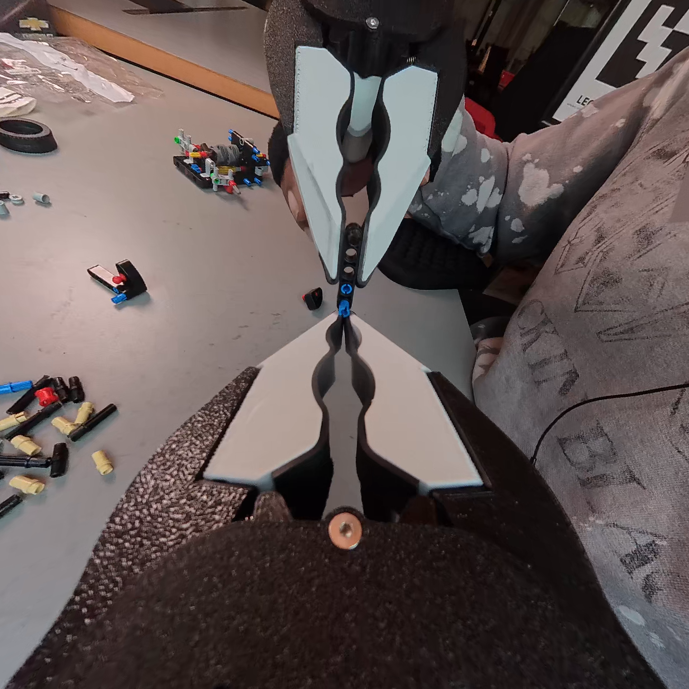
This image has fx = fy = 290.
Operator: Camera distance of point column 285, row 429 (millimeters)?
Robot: I'd estimate 76 millimeters.
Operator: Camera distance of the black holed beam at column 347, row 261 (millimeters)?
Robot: I'd estimate 129 millimeters.
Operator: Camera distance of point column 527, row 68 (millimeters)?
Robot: I'd estimate 987 millimeters.
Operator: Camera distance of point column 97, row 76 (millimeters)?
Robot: I'd estimate 397 millimeters.
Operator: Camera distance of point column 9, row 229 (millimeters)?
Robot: I'd estimate 222 millimeters.
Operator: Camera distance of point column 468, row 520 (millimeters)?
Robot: I'd estimate 57 millimeters.
